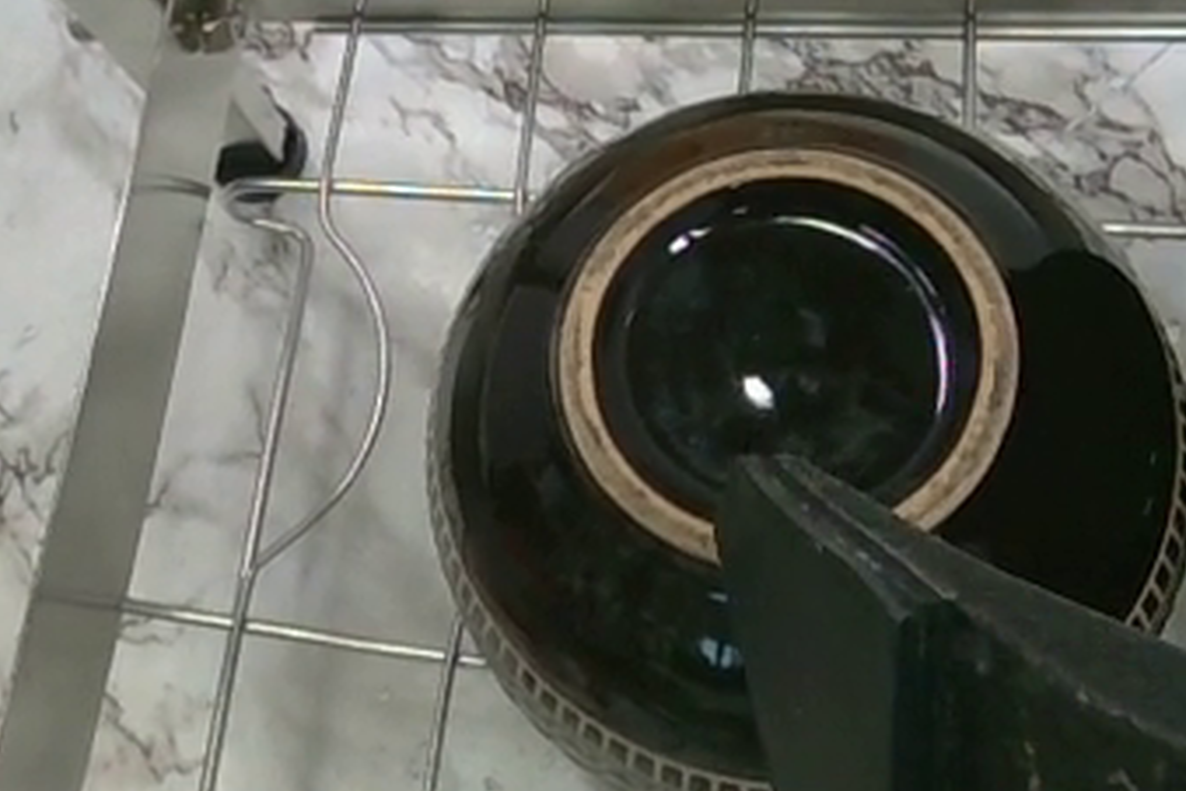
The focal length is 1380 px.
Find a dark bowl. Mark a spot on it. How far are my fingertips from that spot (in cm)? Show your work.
Where the fingertips would meet: pixel (324, 480), depth ~ 14.9 cm
Dark bowl: pixel (820, 278), depth ~ 16.6 cm
Forward = object depth - fingertip depth = 16.6 - 14.9 = 1.7 cm
Right of the fingertips ~ 5.9 cm
Down from the fingertips ~ -2.2 cm
Total distance = sqrt(forward**2 + right**2 + down**2) = sqrt(1.7**2 + 5.9**2 + (-2.2)**2) = 6.5 cm
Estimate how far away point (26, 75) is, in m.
0.35
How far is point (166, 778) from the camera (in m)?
0.28
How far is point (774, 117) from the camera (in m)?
0.18
